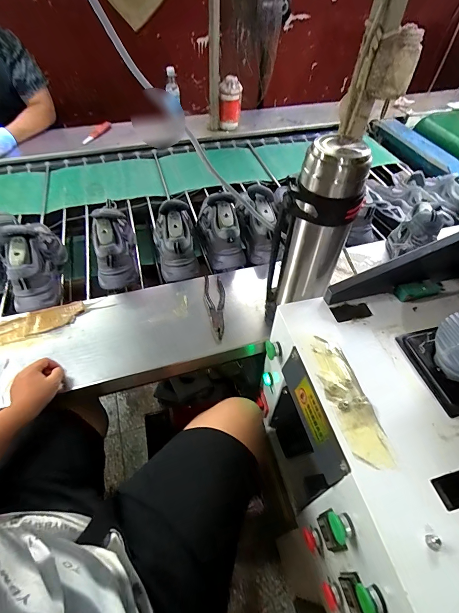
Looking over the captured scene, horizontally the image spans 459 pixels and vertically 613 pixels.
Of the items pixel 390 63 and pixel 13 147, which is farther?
pixel 13 147

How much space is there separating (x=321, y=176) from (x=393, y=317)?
0.971ft

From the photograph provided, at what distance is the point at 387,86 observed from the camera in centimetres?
55.8

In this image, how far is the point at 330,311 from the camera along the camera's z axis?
61.7 centimetres

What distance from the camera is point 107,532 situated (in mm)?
472

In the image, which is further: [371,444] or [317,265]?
[317,265]

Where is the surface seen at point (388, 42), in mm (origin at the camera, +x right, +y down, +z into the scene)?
(252, -417, 514)

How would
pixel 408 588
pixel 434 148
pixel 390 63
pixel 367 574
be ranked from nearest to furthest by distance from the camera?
pixel 408 588, pixel 367 574, pixel 390 63, pixel 434 148

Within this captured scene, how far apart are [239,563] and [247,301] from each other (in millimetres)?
910

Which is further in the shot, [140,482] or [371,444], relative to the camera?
[140,482]

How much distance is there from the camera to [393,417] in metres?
0.49

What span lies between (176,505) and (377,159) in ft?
5.16

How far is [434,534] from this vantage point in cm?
39.6

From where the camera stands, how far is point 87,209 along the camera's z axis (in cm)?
115.5

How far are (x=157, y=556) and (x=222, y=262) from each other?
2.197ft

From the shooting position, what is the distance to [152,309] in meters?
0.80

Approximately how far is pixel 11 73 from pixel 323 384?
5.206 feet

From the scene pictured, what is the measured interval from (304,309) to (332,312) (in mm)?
52

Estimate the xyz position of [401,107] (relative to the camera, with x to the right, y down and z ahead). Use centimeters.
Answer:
(95.6, -110.3, 179.9)

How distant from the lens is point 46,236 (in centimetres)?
90.7

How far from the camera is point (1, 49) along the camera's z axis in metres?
1.16

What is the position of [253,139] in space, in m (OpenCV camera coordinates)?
(0.114, -0.807, 1.565)

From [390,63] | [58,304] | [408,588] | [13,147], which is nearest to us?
[408,588]
